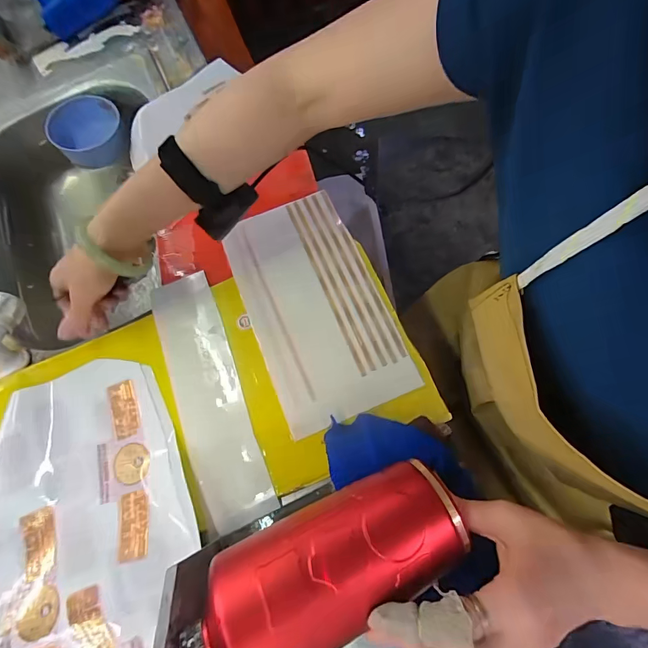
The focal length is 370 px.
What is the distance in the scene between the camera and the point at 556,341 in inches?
8.89

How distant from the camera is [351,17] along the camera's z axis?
10.88 inches

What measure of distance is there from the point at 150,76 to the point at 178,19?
0.337ft

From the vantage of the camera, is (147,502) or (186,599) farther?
(147,502)

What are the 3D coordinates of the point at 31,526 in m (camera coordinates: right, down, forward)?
(-0.291, 0.201, 0.369)

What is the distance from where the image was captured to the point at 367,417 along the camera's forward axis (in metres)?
0.349

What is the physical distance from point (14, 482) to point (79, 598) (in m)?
0.137

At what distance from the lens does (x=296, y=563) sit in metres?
0.235

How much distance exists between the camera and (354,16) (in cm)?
27.4

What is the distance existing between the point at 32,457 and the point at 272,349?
10.89 inches

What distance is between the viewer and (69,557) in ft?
1.150

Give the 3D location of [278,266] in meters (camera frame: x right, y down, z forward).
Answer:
(-0.053, -0.068, 0.432)

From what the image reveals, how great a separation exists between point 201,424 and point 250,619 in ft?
0.682

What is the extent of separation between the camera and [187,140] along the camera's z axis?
0.320 m

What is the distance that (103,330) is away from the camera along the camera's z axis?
44.5cm

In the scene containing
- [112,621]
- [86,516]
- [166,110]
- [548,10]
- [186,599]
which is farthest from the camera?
[166,110]

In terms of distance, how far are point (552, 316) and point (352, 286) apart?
0.745 feet

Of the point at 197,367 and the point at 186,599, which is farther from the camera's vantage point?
the point at 197,367

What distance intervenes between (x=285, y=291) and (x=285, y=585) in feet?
0.917

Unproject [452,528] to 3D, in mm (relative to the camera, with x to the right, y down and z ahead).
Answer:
(87, 138, 250)

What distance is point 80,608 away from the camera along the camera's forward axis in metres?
0.335

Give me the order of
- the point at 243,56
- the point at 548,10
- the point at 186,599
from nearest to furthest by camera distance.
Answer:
the point at 548,10 → the point at 186,599 → the point at 243,56
